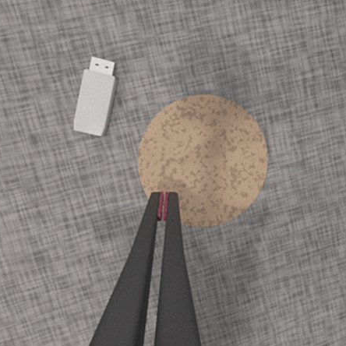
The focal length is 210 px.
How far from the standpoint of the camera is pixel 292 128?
156mm

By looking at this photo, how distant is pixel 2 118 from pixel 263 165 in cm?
17.9

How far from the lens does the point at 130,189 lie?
0.504 ft

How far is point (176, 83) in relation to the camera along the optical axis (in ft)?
0.475

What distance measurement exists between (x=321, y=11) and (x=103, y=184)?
0.668ft

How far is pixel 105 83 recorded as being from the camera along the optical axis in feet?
0.441

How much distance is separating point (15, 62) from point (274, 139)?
18.4 centimetres

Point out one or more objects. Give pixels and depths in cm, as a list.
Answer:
- plug (96,97): 13.5 cm
- coaster (204,158): 15.0 cm

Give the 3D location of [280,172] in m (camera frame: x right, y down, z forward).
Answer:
(0.082, -0.001, 0.160)

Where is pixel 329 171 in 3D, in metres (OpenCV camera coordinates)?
(0.123, -0.002, 0.163)

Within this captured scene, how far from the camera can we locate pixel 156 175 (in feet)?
0.490

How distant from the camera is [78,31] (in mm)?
135

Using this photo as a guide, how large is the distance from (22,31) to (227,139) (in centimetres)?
15.0

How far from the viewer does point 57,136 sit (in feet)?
0.474

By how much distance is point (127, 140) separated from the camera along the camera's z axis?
14.8 centimetres
